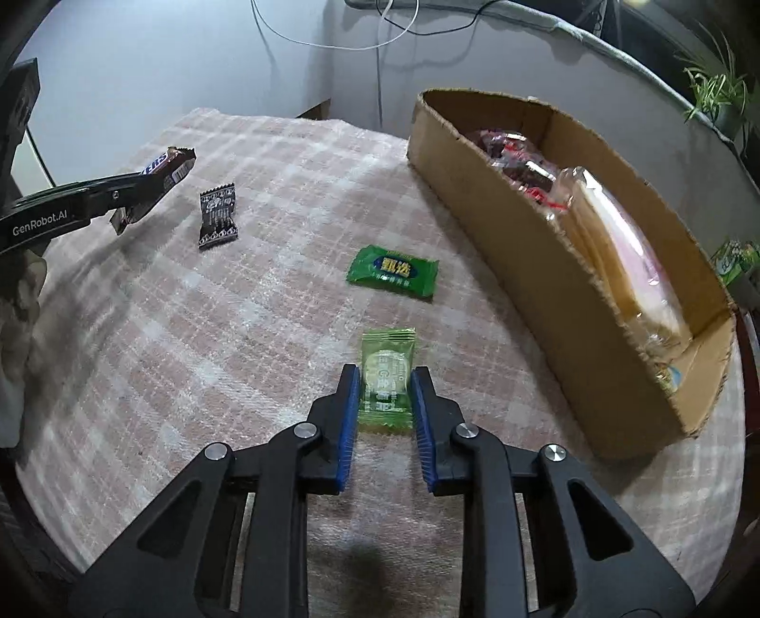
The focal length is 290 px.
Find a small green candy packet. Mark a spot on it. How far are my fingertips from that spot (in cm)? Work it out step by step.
Where the fingertips would meet: at (384, 381), depth: about 12.9 cm
Small green candy packet: at (375, 265), depth: about 15.4 cm
Ahead = object depth - fingertip depth = 15.4 - 12.9 = 2.5 cm
Right of the fingertips: about -0.4 cm
Down from the fingertips: about -5.5 cm
Total distance = sqrt(ahead^2 + right^2 + down^2) = sqrt(2.5^2 + (-0.4)^2 + (-5.5)^2) = 6.1 cm
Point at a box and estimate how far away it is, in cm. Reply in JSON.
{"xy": [621, 402], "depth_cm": 8.5}
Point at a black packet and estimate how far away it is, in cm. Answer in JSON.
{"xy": [217, 202], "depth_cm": 16.9}
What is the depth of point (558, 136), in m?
0.22
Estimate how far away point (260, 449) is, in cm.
7.3
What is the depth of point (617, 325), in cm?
7.9
